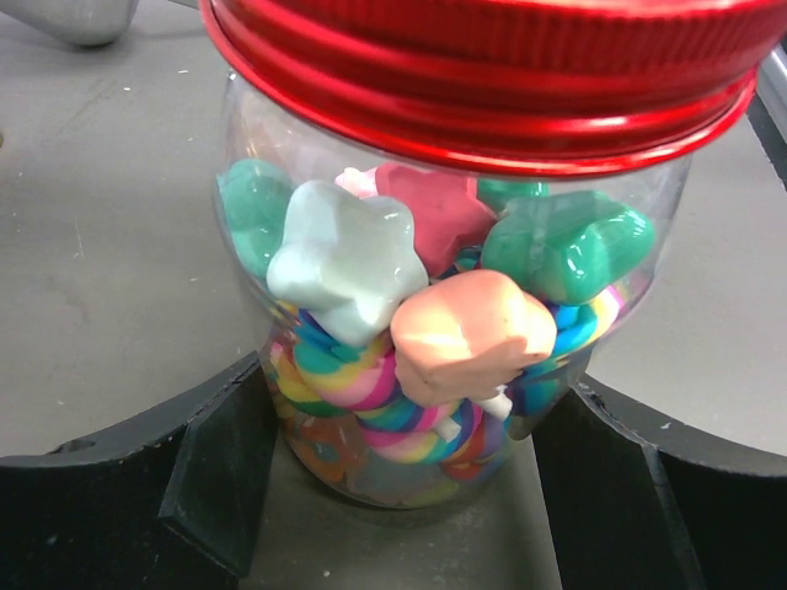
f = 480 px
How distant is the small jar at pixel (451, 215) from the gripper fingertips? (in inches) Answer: 3.6 inches
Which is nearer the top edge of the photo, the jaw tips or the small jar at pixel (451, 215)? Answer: the small jar at pixel (451, 215)
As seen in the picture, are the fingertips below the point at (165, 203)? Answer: yes
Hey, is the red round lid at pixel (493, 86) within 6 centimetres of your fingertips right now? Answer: no
